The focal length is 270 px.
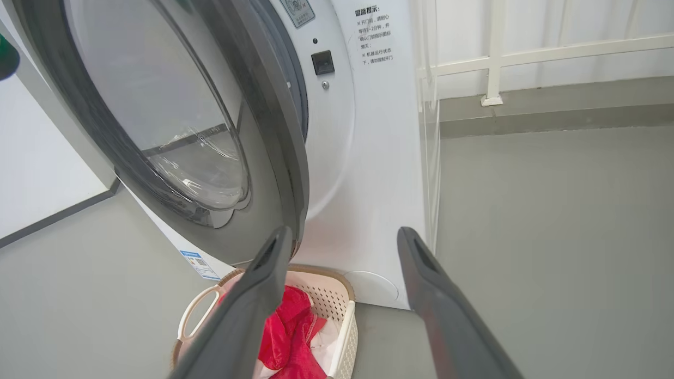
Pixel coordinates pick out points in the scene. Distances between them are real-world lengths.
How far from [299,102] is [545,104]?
109.8 cm

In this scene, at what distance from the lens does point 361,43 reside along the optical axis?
0.275 metres

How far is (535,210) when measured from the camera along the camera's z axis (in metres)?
0.700

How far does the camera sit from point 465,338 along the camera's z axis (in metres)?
0.059

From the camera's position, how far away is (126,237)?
1.120 m

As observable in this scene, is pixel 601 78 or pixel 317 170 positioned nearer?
pixel 317 170

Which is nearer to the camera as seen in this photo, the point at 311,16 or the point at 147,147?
the point at 311,16

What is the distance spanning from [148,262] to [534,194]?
1.282m

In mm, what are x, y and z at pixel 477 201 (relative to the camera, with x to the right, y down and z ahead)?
(412, 35, 784)

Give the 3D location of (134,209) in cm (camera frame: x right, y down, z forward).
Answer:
(-106.5, 10.3, 136.1)

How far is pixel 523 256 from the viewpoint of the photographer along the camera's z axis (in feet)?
1.941

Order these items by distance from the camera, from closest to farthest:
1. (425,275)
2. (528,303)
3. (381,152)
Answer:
(425,275)
(381,152)
(528,303)

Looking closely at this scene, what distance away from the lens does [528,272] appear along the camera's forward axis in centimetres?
55.6

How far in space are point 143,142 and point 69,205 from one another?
1.754 m

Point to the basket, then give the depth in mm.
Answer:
(345, 322), 381 mm

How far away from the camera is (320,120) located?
1.174 feet

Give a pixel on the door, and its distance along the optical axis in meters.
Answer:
[270,137], 0.211 meters

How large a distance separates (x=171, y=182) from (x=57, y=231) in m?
1.609

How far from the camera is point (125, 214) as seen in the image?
1.333 metres

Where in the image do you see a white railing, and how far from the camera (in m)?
(495,55), 1.096 m
